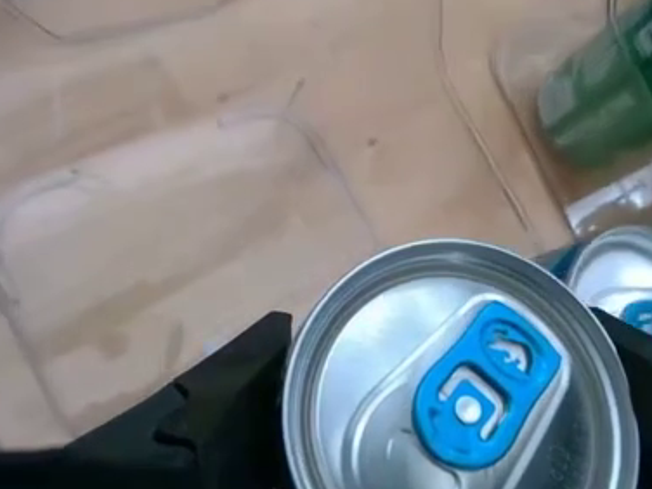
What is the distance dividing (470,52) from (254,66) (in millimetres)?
131

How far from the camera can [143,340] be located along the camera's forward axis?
0.725 feet

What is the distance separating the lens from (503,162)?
30.7 cm

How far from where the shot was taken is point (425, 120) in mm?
298

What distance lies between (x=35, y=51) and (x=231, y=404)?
0.223 metres

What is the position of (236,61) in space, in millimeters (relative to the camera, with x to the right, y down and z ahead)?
(-41, -85, 270)

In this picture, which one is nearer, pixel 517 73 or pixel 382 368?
pixel 382 368

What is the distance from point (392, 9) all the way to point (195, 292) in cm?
19.2

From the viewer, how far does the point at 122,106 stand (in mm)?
246

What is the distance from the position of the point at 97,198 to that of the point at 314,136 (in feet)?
0.326

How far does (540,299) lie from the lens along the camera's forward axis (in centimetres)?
9.5

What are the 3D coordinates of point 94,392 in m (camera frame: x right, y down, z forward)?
(-0.083, 0.054, 0.211)

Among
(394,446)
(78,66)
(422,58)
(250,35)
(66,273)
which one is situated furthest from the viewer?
(422,58)

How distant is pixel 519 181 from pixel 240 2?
0.172 m

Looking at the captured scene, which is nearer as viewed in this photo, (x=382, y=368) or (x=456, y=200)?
(x=382, y=368)

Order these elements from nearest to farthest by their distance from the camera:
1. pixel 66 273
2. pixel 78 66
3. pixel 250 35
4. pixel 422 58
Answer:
1. pixel 66 273
2. pixel 78 66
3. pixel 250 35
4. pixel 422 58

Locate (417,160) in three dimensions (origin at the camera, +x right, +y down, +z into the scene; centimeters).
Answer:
(4.7, -4.3, 28.8)

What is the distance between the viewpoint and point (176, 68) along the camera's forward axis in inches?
10.21

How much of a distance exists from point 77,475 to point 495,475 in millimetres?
65

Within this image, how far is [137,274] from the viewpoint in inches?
8.96

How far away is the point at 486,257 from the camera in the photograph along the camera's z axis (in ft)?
0.319

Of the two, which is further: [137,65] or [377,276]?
[137,65]

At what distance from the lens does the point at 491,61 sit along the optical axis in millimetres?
327
